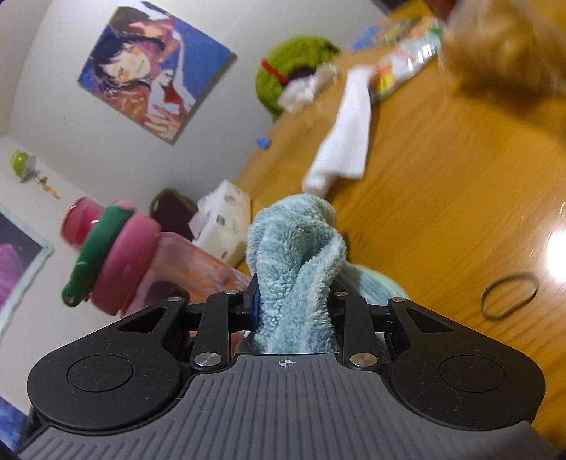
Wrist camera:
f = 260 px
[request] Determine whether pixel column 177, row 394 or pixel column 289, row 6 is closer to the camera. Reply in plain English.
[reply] Closer: pixel column 177, row 394
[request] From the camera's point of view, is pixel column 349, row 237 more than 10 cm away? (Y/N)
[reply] Y.
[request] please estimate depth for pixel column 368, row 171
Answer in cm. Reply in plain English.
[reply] Around 23.8 cm.
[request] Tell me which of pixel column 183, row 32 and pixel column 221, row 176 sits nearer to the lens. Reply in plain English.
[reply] That would be pixel column 183, row 32.
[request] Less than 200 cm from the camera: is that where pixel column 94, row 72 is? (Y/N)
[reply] Y.
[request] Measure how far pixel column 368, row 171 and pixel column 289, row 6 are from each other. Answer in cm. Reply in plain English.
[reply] It comes to 151.3 cm.
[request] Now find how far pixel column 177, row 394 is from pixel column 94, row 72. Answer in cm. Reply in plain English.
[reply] About 192.4 cm apart.
